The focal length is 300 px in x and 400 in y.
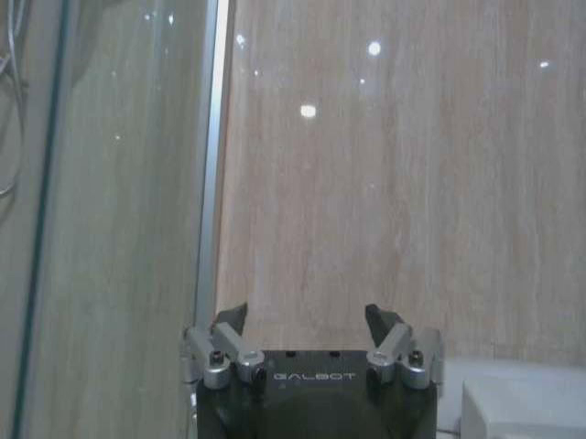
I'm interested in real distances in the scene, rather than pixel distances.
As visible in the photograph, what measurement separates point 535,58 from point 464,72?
13.9 centimetres

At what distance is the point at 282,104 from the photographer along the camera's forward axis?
0.59 metres

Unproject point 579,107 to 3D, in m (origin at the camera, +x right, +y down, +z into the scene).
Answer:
(0.574, -0.179, 0.582)

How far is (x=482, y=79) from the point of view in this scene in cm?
59.8

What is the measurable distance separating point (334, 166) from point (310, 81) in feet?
0.45

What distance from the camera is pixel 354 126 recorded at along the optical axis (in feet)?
1.93

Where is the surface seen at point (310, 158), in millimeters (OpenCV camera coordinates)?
(33, -99, 580)

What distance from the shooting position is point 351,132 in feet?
1.93

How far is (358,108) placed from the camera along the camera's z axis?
0.59m

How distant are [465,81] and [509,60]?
9.2 cm

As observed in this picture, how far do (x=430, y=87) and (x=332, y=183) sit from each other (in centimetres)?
25.9

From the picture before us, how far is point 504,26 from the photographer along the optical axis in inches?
23.24

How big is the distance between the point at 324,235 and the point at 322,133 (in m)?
0.15

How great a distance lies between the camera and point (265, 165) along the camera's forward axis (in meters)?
0.58

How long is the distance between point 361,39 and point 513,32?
310mm

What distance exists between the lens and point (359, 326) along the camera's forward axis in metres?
0.56

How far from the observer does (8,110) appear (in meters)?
0.56

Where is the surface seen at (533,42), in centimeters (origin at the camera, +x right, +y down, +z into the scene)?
(48.5, -27.9, 58.5)
